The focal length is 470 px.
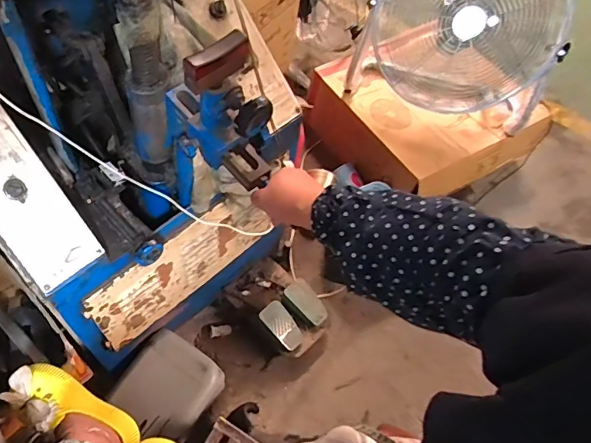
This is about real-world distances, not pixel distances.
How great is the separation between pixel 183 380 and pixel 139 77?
0.759 metres

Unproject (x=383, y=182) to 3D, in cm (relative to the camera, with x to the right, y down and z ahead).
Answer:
(27.0, -12.4, 159.3)

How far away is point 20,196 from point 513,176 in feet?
5.799

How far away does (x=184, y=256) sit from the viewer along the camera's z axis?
1023 mm

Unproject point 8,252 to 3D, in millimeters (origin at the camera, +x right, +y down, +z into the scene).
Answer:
(-490, 52, 734)

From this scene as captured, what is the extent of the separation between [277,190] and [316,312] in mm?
912

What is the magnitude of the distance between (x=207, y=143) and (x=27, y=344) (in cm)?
66.9

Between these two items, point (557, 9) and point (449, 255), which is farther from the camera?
point (557, 9)

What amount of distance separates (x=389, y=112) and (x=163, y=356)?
3.642ft

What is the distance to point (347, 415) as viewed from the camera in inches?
54.51

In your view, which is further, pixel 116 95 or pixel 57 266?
pixel 116 95

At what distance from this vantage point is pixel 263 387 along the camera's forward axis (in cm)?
135.4

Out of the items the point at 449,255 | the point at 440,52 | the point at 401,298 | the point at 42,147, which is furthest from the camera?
the point at 440,52

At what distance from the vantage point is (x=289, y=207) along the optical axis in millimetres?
595

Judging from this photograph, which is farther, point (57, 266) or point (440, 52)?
point (440, 52)

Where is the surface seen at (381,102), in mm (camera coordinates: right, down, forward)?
(282, -407, 1709)

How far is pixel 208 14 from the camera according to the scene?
0.942 meters

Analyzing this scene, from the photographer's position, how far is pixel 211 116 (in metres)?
0.630

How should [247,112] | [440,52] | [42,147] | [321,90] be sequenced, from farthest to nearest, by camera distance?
1. [321,90]
2. [440,52]
3. [42,147]
4. [247,112]

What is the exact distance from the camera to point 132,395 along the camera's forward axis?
3.626 ft

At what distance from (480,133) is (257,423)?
1204 millimetres

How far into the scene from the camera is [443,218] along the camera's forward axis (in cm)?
43.7

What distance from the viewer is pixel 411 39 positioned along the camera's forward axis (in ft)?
5.365
